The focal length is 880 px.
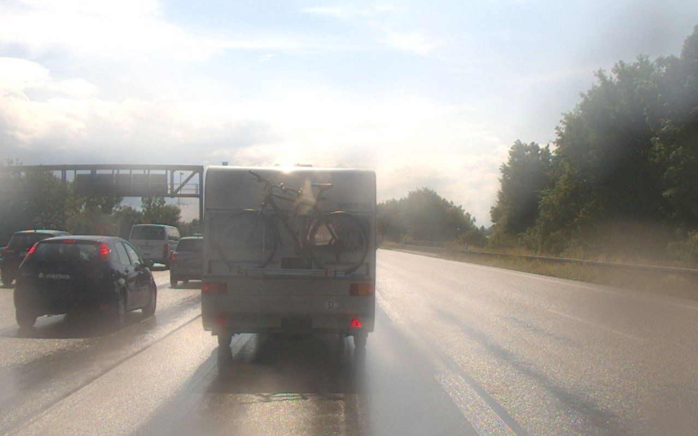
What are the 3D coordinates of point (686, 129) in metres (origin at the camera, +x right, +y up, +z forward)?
(12.15, 3.04, 31.79)

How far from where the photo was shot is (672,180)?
37.0 m

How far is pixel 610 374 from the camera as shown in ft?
33.4

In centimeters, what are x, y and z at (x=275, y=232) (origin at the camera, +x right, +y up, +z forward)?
(-87, -17, 1041)

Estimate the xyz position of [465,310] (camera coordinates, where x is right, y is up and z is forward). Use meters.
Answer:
(2.50, -1.89, 18.81)

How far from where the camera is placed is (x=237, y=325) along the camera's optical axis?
35.0 ft

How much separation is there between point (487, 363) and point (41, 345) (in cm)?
613

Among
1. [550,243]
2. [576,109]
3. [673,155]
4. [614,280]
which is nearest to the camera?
[614,280]

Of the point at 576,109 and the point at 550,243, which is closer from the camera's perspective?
the point at 576,109

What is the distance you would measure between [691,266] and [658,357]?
22.2 metres

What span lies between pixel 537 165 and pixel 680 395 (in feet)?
192

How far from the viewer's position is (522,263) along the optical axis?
47.7 meters

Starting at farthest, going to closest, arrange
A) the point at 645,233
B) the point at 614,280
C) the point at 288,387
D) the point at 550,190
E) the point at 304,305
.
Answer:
1. the point at 550,190
2. the point at 645,233
3. the point at 614,280
4. the point at 304,305
5. the point at 288,387

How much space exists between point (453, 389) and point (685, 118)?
2970 cm

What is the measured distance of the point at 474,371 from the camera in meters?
10.2

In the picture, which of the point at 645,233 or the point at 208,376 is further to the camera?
the point at 645,233

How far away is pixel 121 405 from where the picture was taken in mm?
8006

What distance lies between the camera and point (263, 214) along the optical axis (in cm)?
1050

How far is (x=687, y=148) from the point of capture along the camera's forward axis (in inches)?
1269

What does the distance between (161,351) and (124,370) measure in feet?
5.58

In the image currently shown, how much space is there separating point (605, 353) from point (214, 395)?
6.02 m

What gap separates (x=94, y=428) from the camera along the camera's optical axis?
23.0 feet

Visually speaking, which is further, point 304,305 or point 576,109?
point 576,109
